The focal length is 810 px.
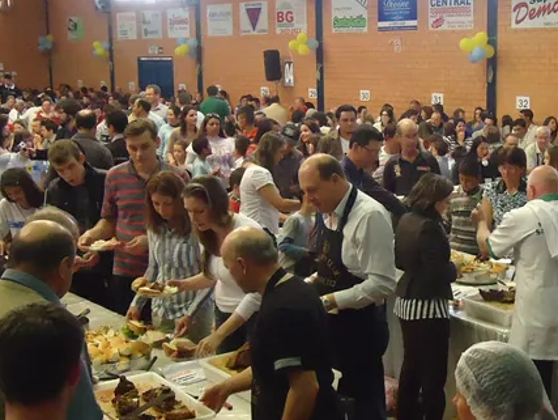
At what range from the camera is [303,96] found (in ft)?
46.7

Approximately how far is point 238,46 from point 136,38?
358 centimetres

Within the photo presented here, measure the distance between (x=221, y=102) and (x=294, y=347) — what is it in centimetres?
846

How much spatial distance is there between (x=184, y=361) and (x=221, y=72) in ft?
42.4

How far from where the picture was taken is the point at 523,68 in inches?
434

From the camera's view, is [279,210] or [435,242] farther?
[279,210]

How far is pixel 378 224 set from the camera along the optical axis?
3.32 m

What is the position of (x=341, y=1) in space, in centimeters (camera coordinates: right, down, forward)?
(104, -346, 1333)

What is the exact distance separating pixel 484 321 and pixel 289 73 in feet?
34.7

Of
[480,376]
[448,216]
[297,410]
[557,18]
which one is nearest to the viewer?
[480,376]

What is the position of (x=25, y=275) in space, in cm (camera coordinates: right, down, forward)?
(-67, 17, 216)

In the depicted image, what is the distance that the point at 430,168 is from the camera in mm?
6665

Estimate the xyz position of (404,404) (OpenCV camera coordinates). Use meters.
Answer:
(0.68, 1.06, 4.45)

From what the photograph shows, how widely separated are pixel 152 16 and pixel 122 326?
14.5m

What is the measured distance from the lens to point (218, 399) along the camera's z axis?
296 cm

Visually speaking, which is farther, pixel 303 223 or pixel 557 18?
pixel 557 18

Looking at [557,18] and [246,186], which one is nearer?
[246,186]

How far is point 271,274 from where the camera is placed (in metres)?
2.61

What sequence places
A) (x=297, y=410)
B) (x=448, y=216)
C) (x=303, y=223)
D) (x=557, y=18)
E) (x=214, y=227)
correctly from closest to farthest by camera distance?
(x=297, y=410)
(x=214, y=227)
(x=303, y=223)
(x=448, y=216)
(x=557, y=18)

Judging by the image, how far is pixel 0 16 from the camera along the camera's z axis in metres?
20.2

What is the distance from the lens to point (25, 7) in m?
20.6

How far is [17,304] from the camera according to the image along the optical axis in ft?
6.83

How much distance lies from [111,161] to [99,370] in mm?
2911
